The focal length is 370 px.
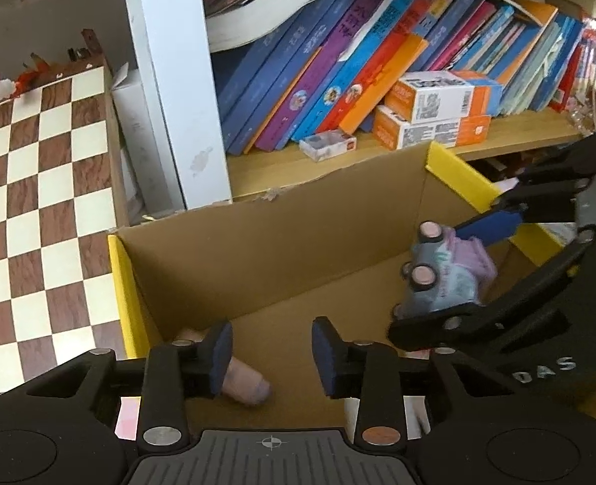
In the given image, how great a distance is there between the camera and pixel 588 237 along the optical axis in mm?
107

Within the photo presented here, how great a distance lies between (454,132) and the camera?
15.72 inches

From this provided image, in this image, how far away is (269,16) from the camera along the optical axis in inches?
10.33

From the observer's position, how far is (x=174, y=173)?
293 millimetres

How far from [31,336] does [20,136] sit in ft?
0.547

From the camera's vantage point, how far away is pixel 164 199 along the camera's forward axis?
1.233 ft

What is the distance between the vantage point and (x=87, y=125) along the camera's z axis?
252 mm

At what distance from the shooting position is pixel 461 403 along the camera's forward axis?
0.223ft

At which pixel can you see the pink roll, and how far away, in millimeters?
(244, 383), 234 millimeters

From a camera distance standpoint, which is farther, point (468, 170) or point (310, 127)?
point (310, 127)

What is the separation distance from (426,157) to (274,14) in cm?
16.8

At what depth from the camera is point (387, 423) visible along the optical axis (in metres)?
0.065

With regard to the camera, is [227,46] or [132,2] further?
[227,46]

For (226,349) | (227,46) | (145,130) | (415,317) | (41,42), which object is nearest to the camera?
(226,349)

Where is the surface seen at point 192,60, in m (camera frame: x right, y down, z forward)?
(-0.070, -0.124, 0.225)

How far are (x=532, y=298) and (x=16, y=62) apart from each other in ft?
1.989

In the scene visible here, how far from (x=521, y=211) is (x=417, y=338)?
88 mm

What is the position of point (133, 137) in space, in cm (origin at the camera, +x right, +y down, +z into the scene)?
(-15.5, -10.0, 32.0)
